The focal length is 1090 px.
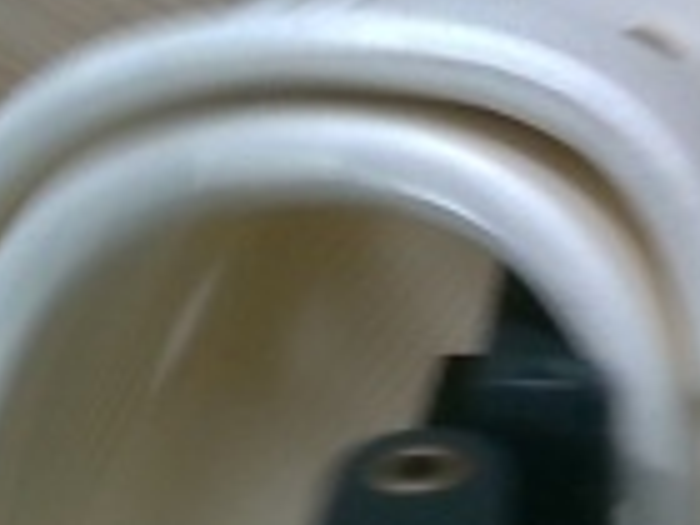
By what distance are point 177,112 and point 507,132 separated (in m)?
0.027

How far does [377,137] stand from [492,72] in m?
0.011

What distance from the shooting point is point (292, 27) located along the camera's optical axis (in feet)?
0.294

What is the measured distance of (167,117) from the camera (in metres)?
0.095

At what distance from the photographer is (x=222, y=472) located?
0.154 m

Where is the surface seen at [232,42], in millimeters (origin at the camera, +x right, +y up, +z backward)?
(-9, 18, -91)

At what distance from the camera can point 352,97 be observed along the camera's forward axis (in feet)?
0.296

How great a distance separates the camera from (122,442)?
0.133 m

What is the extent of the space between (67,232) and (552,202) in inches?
1.61

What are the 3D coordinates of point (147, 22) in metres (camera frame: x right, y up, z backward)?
(-0.044, 0.055, -0.264)

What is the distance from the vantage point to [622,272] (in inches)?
3.18

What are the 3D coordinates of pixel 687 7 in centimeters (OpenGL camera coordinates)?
(3.6, 2.7, -11.1)

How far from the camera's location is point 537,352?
3.16 inches

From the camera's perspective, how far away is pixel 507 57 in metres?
0.084

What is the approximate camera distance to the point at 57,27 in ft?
0.913
